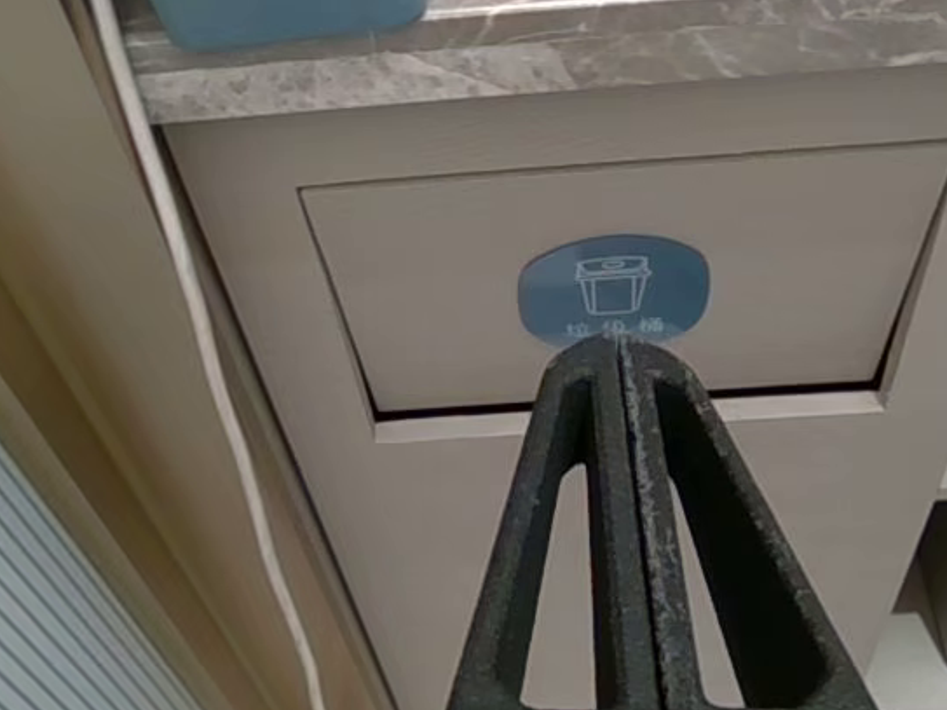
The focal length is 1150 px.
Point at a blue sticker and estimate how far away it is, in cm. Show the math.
Location: (614, 281)
Edge pixels: (518, 296), (709, 282)
Size in pixels = sqrt((709 - 518)**2 + (296 - 282)**2) = 192 px
True size ~ 10.0 cm
Distance from the camera = focal length * true size / size in pixels = 1150 * 10.0 / 192 = 59.9 cm
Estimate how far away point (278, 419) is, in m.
0.667
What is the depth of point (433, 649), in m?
0.930
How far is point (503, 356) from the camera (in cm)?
64.5
